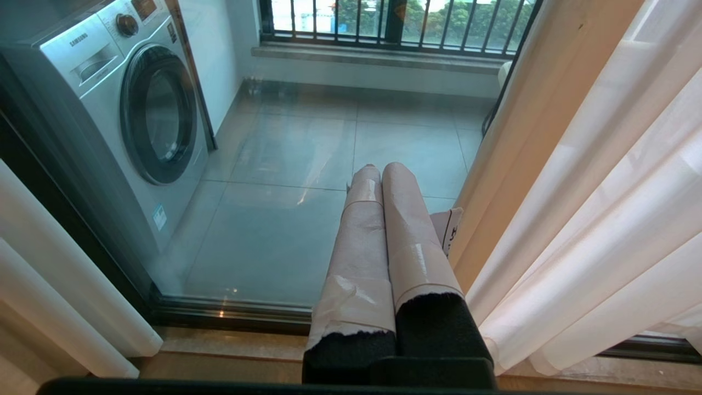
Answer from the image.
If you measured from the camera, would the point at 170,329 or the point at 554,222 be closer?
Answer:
the point at 554,222
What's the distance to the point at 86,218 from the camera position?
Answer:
31.4 in
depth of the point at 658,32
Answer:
15.4 in
